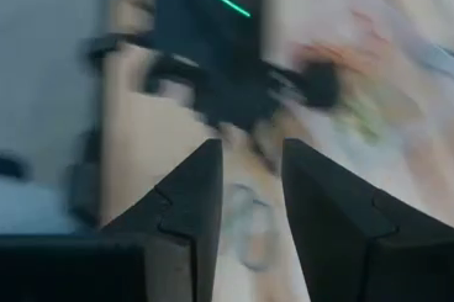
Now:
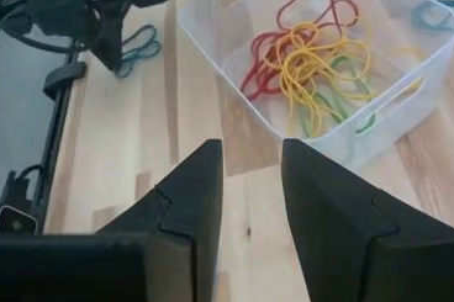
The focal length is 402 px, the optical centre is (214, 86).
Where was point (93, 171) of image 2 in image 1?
[148, 141]
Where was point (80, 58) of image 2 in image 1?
[115, 30]
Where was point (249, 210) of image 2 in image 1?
hidden
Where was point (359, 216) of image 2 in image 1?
on the gripper
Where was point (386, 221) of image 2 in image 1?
on the gripper
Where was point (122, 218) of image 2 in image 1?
on the gripper
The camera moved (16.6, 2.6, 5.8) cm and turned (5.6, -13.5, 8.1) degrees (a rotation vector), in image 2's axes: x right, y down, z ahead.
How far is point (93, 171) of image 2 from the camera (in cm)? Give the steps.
Match in image 1: (148, 141)
Lens distortion: small
Without the rotation = (148, 141) rotated by (-5.6, 13.5, -8.1) degrees = (254, 183)
Parallax in x = 254 - 93 = 161 px
Pixels from centre = 254 - 214 = 40 px
Depth = (focal length · move right - pixels from centre · move ahead) / parallax = (402 · 16.6 - 40 · 5.8) / 161 = (6673.2 - 232) / 161 = 6441.2 / 161 = 40.0 cm
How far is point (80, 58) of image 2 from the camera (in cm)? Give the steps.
Match in image 1: (115, 30)
Lens distortion: small
Without the rotation = (115, 30) rotated by (-5.6, 13.5, -8.1) degrees = (208, 78)
Parallax in x = 208 - 80 = 128 px
Pixels from centre = 208 - 214 = -6 px
Depth = (focal length · move right - pixels from centre · move ahead) / parallax = (402 · 16.6 - (-6) · 5.8) / 128 = (6673.2 - (-34.8)) / 128 = 6708 / 128 = 52.4 cm
